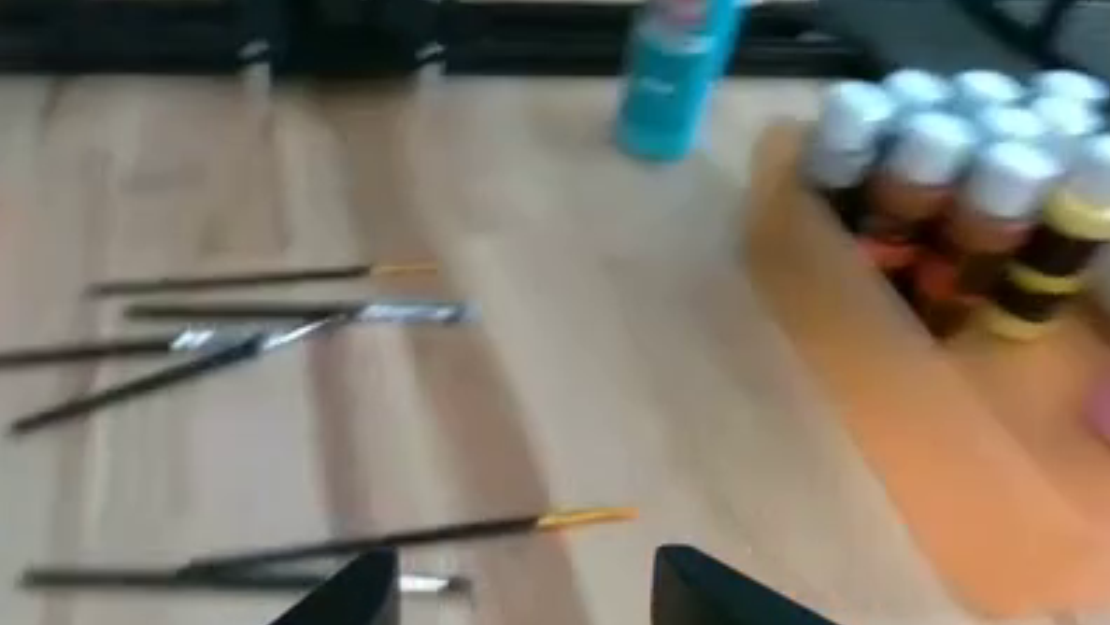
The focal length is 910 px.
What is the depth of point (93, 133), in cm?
49.9
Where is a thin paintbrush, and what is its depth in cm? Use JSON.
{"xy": [564, 519], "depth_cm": 34.9}
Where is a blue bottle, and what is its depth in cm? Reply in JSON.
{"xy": [682, 35], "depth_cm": 48.0}
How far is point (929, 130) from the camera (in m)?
0.392
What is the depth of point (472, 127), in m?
0.547
